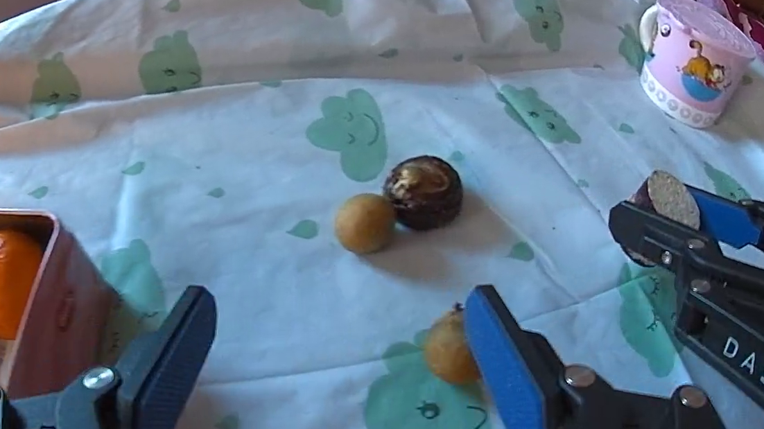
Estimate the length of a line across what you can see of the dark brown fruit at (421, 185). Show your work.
Actual span: about 3.4 cm
Edge pixels: (406, 160), (444, 224)
Span in the image = sqrt((444 - 406)^2 + (224 - 160)^2) = 74 px
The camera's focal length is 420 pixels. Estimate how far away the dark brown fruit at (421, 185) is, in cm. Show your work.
Depth = focal length * actual span / span in the image = 420 * 3.4 / 74 = 19.3 cm
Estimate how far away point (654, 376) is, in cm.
12.9
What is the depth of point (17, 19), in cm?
25.7
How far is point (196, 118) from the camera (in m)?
0.243
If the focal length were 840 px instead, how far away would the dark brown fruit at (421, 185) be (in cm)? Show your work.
Depth = focal length * actual span / span in the image = 840 * 3.4 / 74 = 38.6 cm
